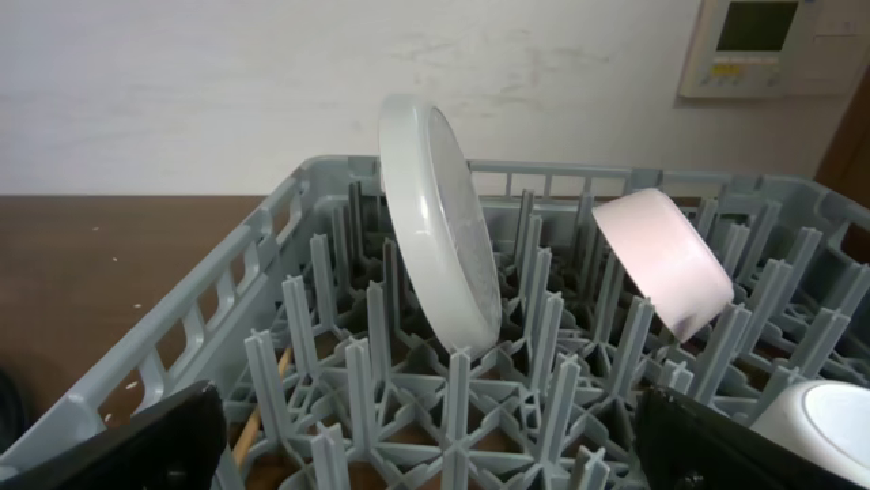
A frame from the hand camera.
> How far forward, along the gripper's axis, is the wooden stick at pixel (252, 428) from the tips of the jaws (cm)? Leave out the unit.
11.9
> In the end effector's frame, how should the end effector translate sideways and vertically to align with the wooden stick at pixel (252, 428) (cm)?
left by 10.7 and down by 13.5
